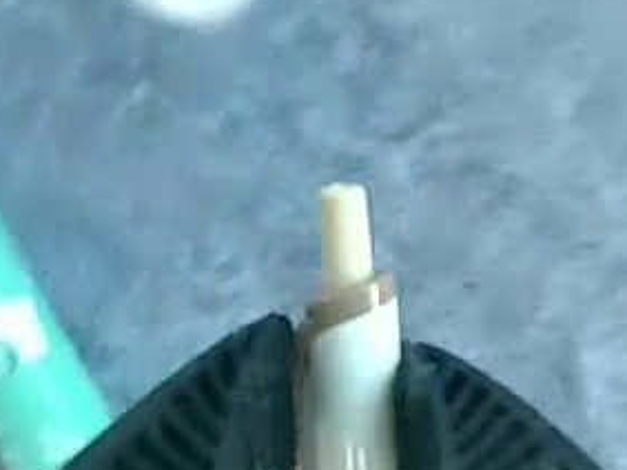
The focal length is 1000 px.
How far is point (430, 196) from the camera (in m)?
0.21
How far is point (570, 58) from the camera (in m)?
0.21
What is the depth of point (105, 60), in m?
0.20
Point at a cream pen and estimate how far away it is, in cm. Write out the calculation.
Location: (357, 464)
Endpoints: (297, 444), (395, 438)
Size in pixels = √((395 - 297)² + (444 - 438)²) = 98 px
True size ≈ 1.2 cm
Distance = focal length · true size / size in pixels = 1000 · 1.2 / 98 = 12.2 cm
